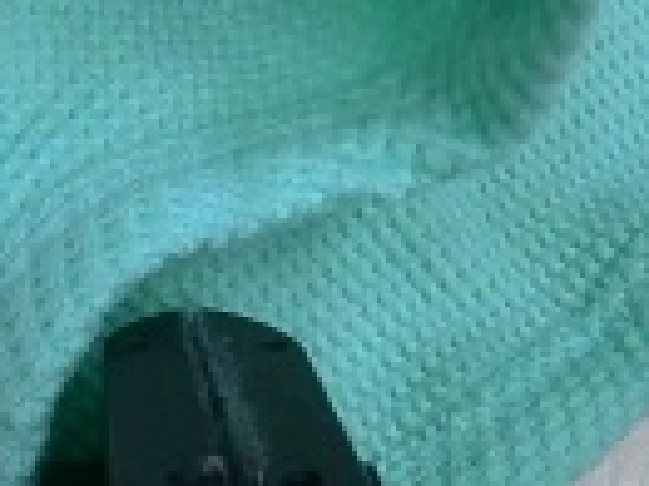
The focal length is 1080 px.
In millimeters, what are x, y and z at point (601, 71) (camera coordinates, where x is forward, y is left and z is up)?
(130, -30, 19)

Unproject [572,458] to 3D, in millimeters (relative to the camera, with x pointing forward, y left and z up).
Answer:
(104, -22, -20)

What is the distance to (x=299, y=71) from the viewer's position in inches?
4.10

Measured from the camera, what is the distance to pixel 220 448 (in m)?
0.079

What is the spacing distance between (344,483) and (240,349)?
20 mm

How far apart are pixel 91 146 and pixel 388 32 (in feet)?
0.103

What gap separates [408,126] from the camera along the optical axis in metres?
0.101

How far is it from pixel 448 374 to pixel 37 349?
0.040 metres

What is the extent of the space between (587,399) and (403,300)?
19mm

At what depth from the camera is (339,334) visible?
4.01 inches

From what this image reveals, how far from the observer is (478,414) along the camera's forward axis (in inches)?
4.06

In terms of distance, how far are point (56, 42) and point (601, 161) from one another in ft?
0.188

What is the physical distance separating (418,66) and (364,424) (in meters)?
0.033

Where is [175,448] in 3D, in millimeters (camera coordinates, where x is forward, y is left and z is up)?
(78, 11, -15)

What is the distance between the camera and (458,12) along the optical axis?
103 mm

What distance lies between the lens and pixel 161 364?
8.9 centimetres

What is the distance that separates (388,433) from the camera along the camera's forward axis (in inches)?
3.96

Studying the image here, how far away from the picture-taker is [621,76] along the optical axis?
0.441 feet
